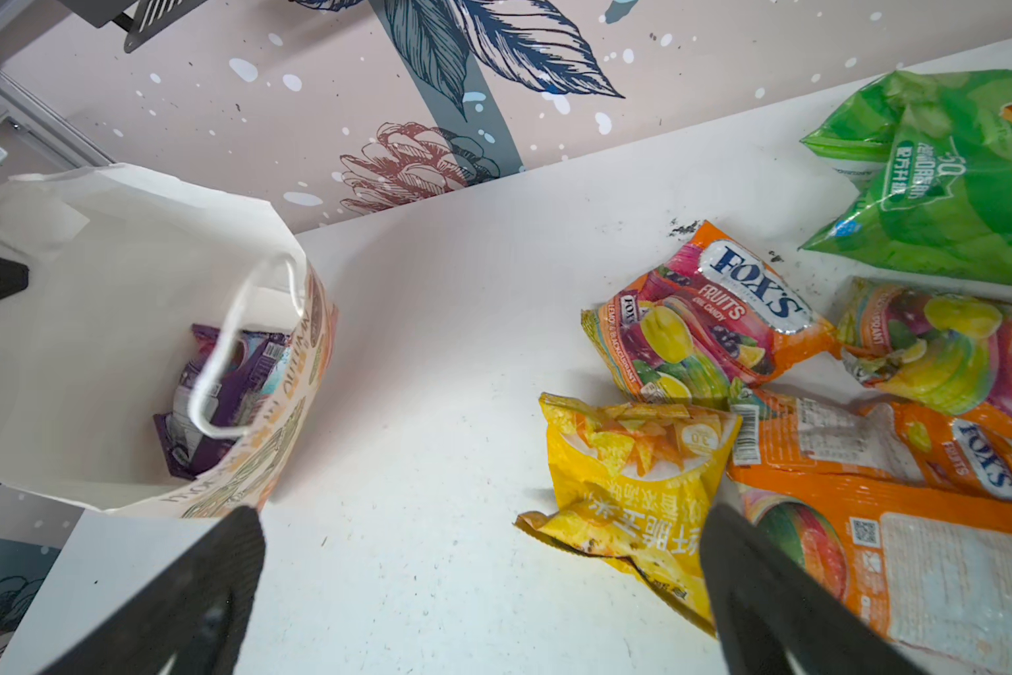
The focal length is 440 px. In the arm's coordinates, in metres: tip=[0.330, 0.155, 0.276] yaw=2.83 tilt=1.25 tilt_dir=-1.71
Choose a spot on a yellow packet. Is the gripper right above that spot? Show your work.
Yellow packet: at (631, 472)
Spot straight below the gripper: (668, 640)
Offset right in the picture ~ 0.006 m, after correcting for the viewing angle (in raw pixels, the point is left of the landing spot)
Offset up in the picture ~ 0.077 m
Picture right, in the arm's axes = (cos(yaw), sin(yaw)) = (cos(2.83), sin(2.83)) = (-0.952, 0.307)
Picture up, in the arm's axes = (-sin(yaw), cos(yaw)) = (-0.307, -0.952)
Move = offset right * picture right + offset up * picture up = 0.006 * (-0.952, 0.307) + 0.077 * (-0.307, -0.952) = (-0.029, -0.071) m
Target = tip + move = (0.330, 0.155) + (-0.029, -0.071) = (0.301, 0.084) m
Distance to move = sqrt((-0.029)**2 + (-0.071)**2) = 0.077 m
Lined up (within 0.02 m)? 0.077 >= 0.02, so no
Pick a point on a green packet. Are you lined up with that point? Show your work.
Green packet: at (974, 185)
Spot straight below the gripper: (668, 640)
Offset right in the picture ~ 0.233 m
Offset up in the picture ~ 0.179 m
Picture right, in the arm's axes = (cos(yaw), sin(yaw)) = (cos(2.83), sin(2.83)) = (-0.952, 0.307)
Picture up, in the arm's axes = (-sin(yaw), cos(yaw)) = (-0.307, -0.952)
Move = offset right * picture right + offset up * picture up = 0.233 * (-0.952, 0.307) + 0.179 * (-0.307, -0.952) = (-0.277, -0.099) m
Target = tip + move = (0.330, 0.155) + (-0.277, -0.099) = (0.053, 0.056) m
Distance to move = sqrt((-0.277)**2 + (-0.099)**2) = 0.294 m
Lined up (within 0.02 m)? 0.294 >= 0.02, so no
